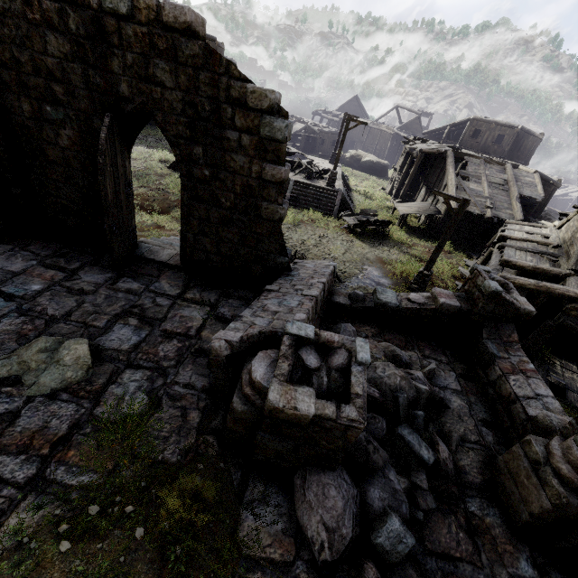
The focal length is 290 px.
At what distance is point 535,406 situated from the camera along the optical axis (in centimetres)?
597

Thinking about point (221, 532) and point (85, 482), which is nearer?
point (221, 532)

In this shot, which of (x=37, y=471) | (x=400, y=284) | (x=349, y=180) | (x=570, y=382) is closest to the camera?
(x=37, y=471)

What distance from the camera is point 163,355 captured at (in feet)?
20.1

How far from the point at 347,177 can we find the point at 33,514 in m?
33.5

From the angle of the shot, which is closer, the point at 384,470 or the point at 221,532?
the point at 221,532

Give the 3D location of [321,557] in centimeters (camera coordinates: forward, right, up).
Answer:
(385, 44, -358)

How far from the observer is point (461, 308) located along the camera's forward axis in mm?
8133

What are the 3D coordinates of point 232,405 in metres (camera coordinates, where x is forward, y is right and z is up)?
(4.21, -0.82, -1.71)

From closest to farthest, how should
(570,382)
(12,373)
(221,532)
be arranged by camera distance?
1. (221,532)
2. (12,373)
3. (570,382)

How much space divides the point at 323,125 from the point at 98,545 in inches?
1882

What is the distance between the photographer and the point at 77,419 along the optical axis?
474 centimetres

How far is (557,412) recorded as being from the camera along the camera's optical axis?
19.3 ft

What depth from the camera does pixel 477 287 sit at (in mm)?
8078

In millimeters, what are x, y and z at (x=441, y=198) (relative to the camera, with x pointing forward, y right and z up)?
(22547, 11872, 7081)

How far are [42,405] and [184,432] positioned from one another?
92.9 inches

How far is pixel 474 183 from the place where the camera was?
22.0 meters

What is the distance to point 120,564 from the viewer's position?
11.3 feet

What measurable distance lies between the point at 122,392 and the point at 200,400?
1403 millimetres

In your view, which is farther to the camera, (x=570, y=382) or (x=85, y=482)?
(x=570, y=382)

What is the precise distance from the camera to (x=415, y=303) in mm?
8469

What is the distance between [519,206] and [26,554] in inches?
1097

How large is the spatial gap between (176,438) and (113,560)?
158 cm
